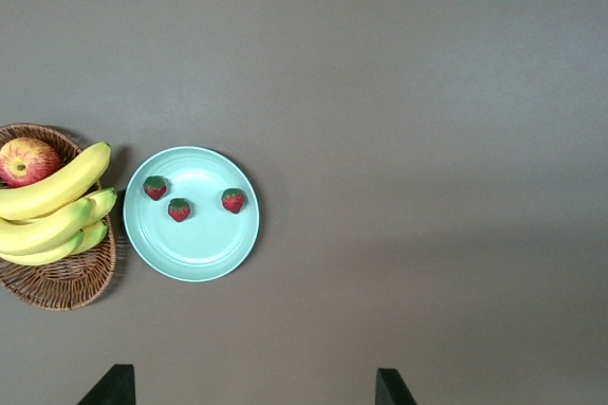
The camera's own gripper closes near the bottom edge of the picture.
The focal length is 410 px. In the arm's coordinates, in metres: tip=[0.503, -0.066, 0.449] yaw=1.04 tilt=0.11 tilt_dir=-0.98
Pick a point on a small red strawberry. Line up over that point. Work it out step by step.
Small red strawberry: at (232, 197)
Spot straight below the gripper: (289, 219)
Gap right in the picture ≈ -0.078 m
Gap up in the picture ≈ 0.039 m
Picture right, in the arm's axes = (cos(yaw), sin(yaw)) = (cos(1.04), sin(1.04)) = (0.506, 0.862)
Picture up, in the arm's axes = (-sin(yaw), cos(yaw)) = (-0.862, 0.506)
Move = gap right · picture right + gap up · picture up = -0.078 · (0.506, 0.862) + 0.039 · (-0.862, 0.506) = (-0.073, -0.048) m
Target = tip + move = (0.503, -0.066) + (-0.073, -0.048) = (0.430, -0.114) m
Distance to move = √((-0.073)² + (-0.048)²) = 0.087 m
Lined up already (within 0.02 m)? 0.087 ≥ 0.02, so no
